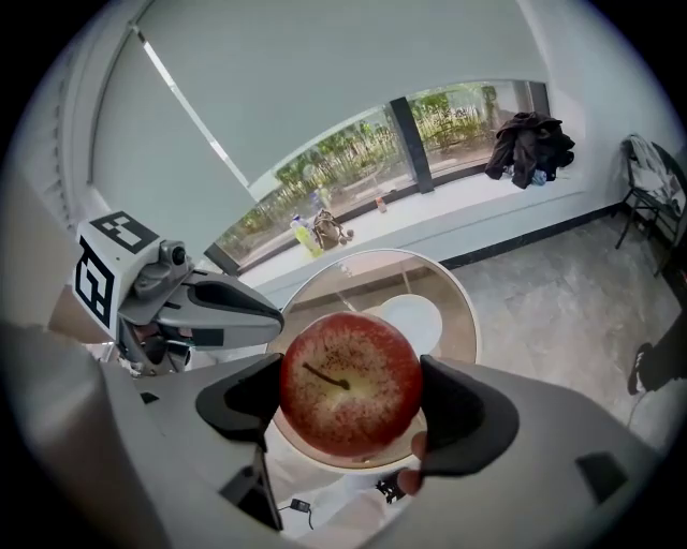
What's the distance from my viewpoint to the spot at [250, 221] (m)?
1.146 m

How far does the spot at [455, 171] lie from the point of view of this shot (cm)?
75.3 cm

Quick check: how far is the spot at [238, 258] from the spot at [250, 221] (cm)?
51.7 cm

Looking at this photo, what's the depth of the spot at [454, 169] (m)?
0.762 m

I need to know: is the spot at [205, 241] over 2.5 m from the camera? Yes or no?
no

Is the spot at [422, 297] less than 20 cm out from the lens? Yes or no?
no

